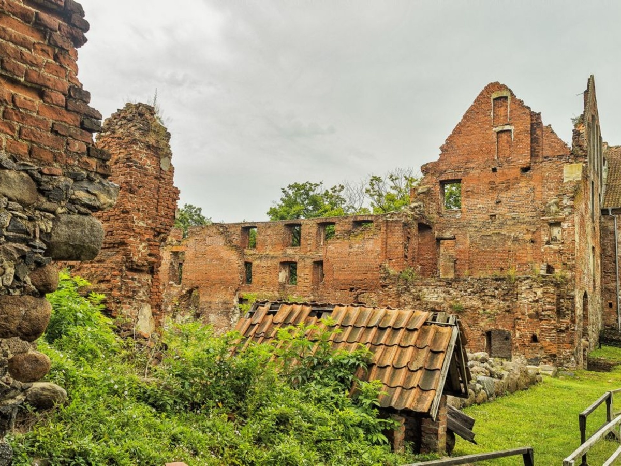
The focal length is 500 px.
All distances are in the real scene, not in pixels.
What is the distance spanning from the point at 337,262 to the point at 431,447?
19235 mm

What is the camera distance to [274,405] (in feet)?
16.9

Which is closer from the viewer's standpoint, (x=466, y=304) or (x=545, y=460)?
(x=545, y=460)

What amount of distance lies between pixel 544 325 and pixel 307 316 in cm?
1351

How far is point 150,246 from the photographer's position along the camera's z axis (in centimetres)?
968

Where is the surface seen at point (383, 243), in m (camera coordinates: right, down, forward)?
(3.55, 0.51, 24.12)

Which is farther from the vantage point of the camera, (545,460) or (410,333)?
(545,460)

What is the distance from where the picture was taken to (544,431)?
951cm

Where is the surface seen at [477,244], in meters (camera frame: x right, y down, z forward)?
(8.18, 0.57, 24.38)

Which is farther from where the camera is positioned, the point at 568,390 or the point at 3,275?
the point at 568,390

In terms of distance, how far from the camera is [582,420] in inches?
290

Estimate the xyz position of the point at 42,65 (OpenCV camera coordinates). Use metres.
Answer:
(-1.88, -1.17, 3.49)

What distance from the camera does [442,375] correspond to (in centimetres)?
587

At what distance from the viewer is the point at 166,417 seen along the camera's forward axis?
470 centimetres

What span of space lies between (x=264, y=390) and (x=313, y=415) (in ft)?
1.96

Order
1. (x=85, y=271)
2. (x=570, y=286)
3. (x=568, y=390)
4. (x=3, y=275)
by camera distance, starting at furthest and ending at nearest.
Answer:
1. (x=570, y=286)
2. (x=568, y=390)
3. (x=85, y=271)
4. (x=3, y=275)

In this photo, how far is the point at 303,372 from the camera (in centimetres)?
620

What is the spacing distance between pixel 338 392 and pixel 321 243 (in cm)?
2092

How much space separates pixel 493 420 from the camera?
33.4 feet

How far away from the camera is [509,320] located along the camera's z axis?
60.6ft

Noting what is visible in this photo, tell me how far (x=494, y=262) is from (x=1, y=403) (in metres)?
23.3

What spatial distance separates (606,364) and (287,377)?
1808cm

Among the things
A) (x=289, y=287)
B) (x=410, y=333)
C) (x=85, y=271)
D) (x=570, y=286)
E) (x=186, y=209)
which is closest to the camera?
(x=410, y=333)
